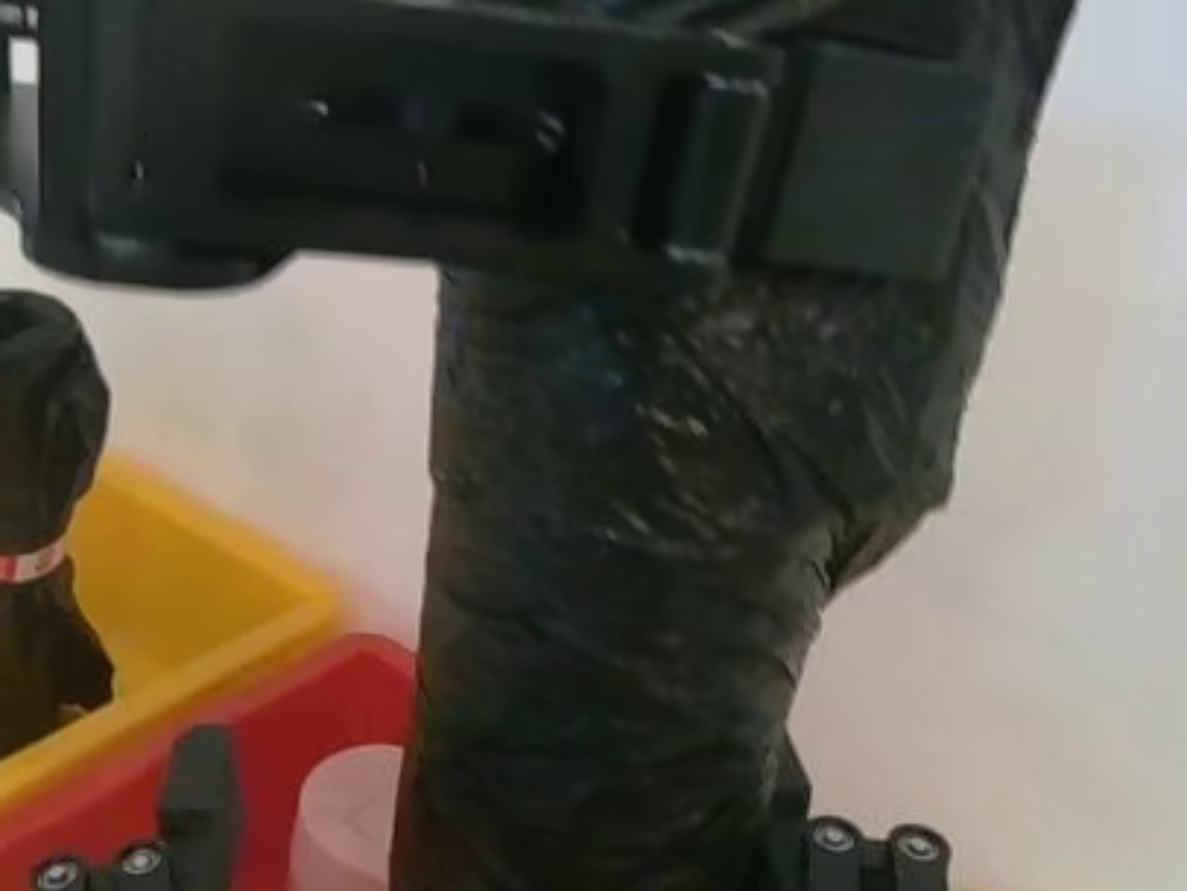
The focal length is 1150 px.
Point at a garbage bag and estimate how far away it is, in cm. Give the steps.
Location: (670, 468)
Endpoints: (437, 394), (956, 433)
Size in the image = sqrt((956 - 437)^2 + (433 - 394)^2) = 520 px
Actual size ≈ 5.0 cm
Distance from the camera = focal length * actual size / size in the image = 1150 * 5.0 / 520 = 11.1 cm
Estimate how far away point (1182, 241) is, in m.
0.251
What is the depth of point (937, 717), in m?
0.317
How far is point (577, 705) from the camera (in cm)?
11.8
